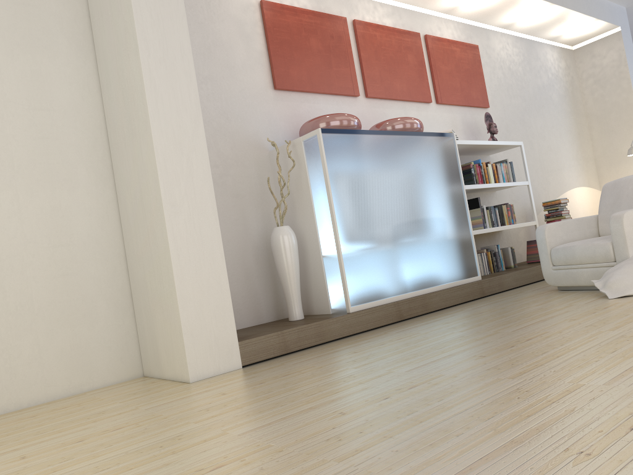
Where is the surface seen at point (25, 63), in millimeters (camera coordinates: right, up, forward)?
(-1884, 1125, 3544)

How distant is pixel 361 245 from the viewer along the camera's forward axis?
4208 mm

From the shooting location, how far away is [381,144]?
14.8 feet

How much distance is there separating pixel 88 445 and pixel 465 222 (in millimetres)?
3804

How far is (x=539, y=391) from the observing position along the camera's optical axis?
74.5 inches

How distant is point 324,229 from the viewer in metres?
4.18

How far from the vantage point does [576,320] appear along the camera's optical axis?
311cm

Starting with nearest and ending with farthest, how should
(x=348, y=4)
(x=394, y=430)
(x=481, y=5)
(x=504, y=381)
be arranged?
(x=394, y=430) < (x=504, y=381) < (x=348, y=4) < (x=481, y=5)

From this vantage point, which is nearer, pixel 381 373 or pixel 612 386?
pixel 612 386

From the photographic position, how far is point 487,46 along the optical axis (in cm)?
700

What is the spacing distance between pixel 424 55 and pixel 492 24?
5.21 ft

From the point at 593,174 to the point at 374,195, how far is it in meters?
5.51

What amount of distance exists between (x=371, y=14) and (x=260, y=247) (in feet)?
9.46

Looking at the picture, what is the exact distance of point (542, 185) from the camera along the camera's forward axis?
736 cm

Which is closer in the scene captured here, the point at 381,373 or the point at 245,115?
the point at 381,373

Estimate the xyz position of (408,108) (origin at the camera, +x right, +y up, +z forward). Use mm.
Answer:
(979, 1375, 5847)

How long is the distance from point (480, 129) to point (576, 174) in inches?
91.1

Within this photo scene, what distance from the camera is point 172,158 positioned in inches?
130

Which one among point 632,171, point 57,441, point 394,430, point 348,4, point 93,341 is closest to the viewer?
point 394,430

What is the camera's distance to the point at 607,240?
13.5ft

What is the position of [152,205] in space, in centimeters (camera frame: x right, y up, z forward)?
(-99, 19, 333)

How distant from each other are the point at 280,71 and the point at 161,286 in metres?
2.35
